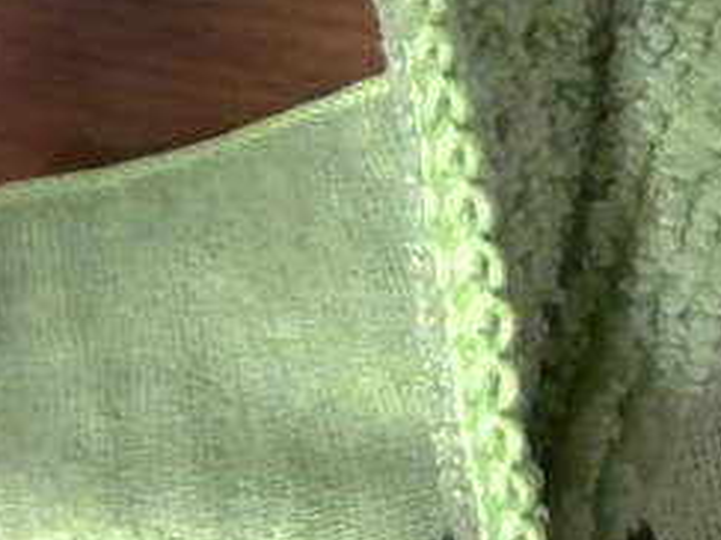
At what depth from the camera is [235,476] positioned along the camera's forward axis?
0.19 meters

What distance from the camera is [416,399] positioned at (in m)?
0.19

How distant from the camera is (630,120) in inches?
3.59

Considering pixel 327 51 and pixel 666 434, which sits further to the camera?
pixel 327 51

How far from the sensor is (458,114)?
0.08 metres

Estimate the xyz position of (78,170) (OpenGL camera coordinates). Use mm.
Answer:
(-61, 23, -228)

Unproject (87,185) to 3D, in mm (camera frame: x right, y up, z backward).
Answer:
(-57, 19, -220)

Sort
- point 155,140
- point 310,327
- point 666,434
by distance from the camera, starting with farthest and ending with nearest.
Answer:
point 155,140
point 310,327
point 666,434

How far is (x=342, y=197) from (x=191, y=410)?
1.99 inches

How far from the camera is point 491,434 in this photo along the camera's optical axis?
0.07 metres

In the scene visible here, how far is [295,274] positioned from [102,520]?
0.06m

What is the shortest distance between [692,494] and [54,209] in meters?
0.14

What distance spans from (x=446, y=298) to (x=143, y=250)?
0.469 ft

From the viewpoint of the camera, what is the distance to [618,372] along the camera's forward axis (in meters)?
0.09

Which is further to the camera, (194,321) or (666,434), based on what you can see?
(194,321)

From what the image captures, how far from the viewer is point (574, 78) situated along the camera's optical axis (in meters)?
0.09

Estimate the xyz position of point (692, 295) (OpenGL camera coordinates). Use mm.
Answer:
(32, -3, -89)

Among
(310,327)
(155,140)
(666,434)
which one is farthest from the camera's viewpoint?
(155,140)

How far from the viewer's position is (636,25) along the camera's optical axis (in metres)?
0.09

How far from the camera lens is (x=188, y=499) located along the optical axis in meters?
0.19

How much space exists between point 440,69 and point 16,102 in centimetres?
18.1

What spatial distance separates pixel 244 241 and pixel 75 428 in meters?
0.05
